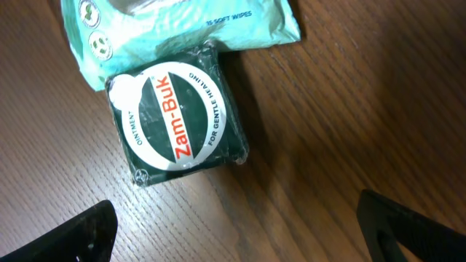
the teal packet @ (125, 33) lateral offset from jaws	Left by 2 in
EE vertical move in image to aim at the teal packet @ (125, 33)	Up
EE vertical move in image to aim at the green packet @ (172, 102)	Up
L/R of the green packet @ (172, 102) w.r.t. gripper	Left
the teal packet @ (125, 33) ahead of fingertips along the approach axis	2 in
